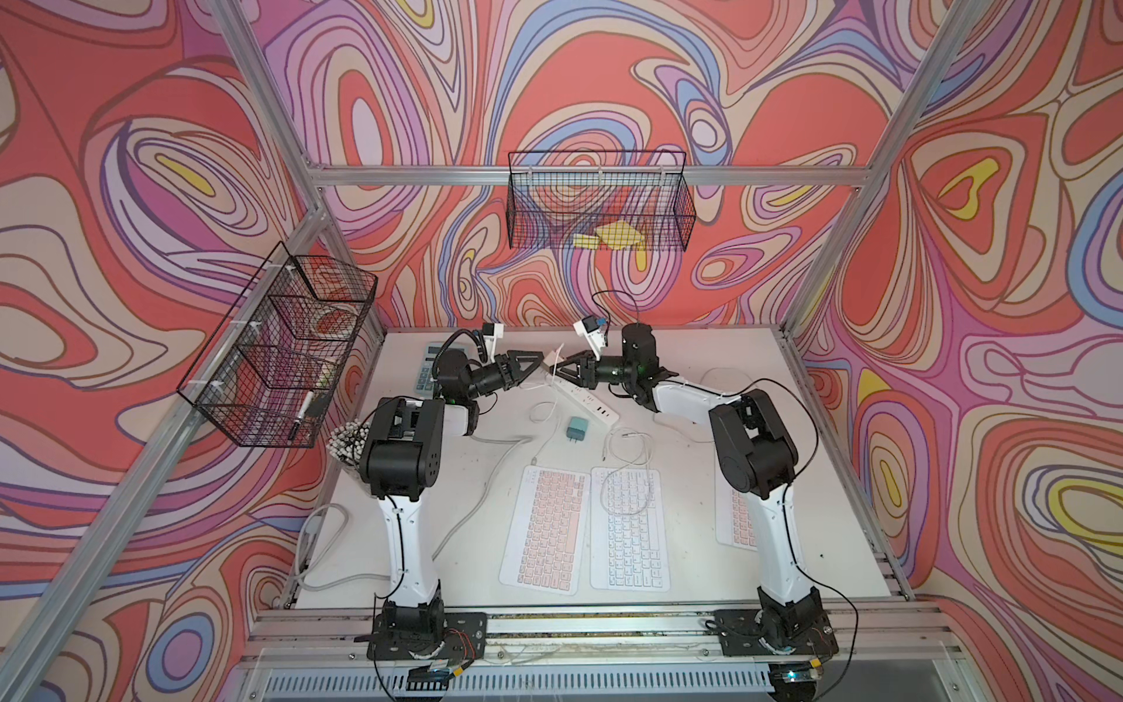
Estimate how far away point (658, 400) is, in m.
0.782
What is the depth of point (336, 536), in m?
0.821
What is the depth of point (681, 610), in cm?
78.7
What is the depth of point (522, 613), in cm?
78.0
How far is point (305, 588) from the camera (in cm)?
80.4
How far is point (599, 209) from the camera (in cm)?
100.0
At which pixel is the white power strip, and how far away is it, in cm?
(574, 401), 105.6 cm
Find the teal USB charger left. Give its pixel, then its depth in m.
(576, 428), 0.999 m
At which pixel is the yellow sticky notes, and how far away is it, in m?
(616, 234), 0.933 m
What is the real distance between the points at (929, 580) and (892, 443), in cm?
25.5
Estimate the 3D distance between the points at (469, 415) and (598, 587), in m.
0.404
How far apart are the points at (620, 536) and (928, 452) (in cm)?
59.1
